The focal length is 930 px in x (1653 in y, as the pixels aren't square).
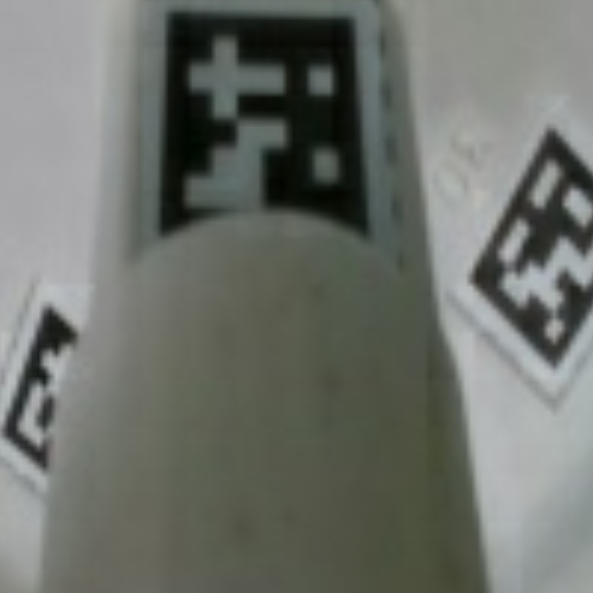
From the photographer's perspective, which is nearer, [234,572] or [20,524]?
[234,572]

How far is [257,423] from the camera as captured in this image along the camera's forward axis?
7.5 centimetres

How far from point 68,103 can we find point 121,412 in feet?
0.267

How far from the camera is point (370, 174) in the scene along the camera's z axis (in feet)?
0.308

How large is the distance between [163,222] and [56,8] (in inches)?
2.66

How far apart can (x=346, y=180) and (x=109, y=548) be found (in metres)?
0.033

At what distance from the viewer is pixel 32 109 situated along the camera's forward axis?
15.3 cm

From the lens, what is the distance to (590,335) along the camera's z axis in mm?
171

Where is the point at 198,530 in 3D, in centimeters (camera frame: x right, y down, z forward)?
(-0.7, 1.0, 7.1)

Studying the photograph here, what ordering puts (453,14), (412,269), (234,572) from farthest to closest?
(453,14), (412,269), (234,572)

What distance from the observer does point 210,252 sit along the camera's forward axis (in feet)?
0.270

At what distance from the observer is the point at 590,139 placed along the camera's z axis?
159 millimetres

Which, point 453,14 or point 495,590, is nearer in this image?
point 453,14

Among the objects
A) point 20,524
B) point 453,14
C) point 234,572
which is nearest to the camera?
point 234,572

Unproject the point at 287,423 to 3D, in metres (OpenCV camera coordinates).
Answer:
(-0.001, 0.006, 0.075)

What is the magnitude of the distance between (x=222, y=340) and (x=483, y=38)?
86 mm

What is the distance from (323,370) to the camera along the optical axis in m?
0.078

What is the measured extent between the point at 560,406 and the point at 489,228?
26 millimetres

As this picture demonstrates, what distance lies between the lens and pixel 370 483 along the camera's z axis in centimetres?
7.5

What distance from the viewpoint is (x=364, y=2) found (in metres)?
0.104

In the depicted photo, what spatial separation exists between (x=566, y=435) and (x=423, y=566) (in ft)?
0.358

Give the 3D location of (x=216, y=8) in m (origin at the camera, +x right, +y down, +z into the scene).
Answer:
(-0.009, -0.018, 0.102)

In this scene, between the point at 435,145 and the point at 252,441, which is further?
the point at 435,145
